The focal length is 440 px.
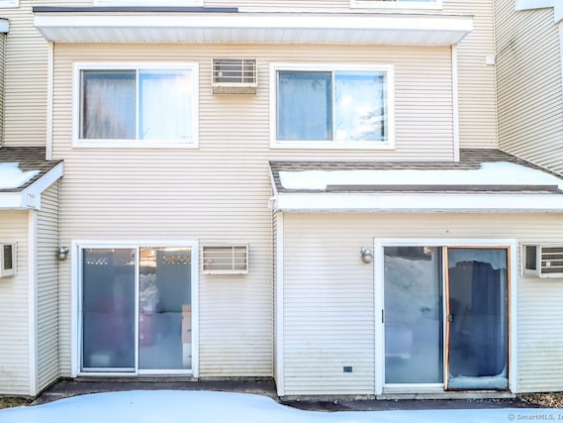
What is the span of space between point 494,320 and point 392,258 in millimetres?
1638

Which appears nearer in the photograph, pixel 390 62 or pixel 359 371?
pixel 359 371

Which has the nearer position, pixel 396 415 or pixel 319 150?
pixel 396 415

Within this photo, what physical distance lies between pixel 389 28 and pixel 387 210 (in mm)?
2882

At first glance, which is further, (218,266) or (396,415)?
(218,266)

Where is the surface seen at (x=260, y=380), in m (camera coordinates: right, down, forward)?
(-0.31, 2.49, 6.42)

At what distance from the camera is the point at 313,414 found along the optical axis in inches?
205

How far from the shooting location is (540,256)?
586 centimetres

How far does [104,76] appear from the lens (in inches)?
268

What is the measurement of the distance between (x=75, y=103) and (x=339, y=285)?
483 centimetres

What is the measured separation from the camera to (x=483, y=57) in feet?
27.1

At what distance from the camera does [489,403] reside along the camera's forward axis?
18.8 feet

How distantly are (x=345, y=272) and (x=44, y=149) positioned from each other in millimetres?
5430

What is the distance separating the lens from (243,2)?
7264mm

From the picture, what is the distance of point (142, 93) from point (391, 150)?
3998mm

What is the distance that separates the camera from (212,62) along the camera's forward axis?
6735 millimetres

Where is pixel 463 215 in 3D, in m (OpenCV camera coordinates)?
(2.49, 0.05, 5.98)

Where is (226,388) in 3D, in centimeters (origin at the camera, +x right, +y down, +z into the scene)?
(-78, 249, 612)

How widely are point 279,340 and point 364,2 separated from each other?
5668 mm

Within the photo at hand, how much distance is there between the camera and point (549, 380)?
6008 mm

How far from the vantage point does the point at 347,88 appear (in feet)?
22.9
